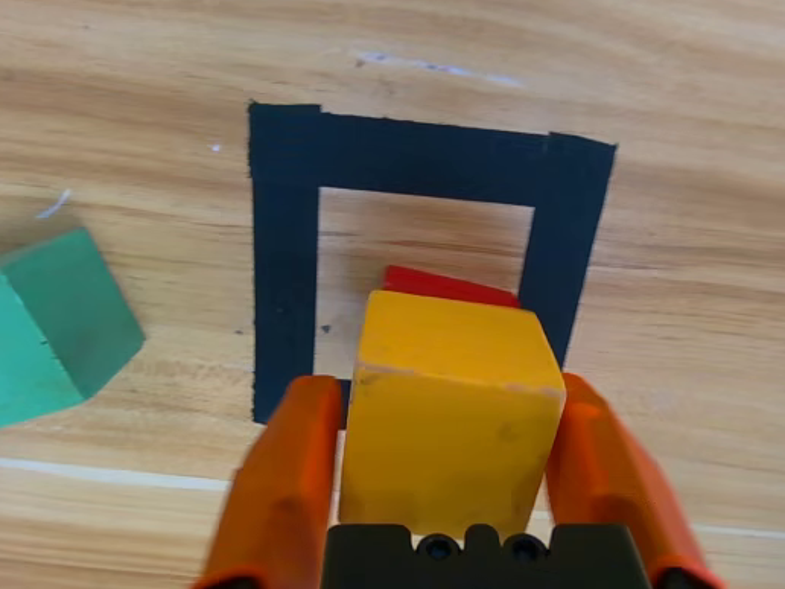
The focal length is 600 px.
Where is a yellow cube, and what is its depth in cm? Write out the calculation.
Location: (452, 417)
Edge pixels: (350, 402), (554, 435)
Apparent size = sqrt((554 - 350)^2 + (435 - 402)^2) = 207 px
True size: about 4.2 cm
Depth = focal length * true size / apparent size = 600 * 4.2 / 207 = 12.2 cm
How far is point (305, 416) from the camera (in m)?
0.13
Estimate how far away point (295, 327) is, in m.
0.19
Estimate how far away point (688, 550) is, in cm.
9.7
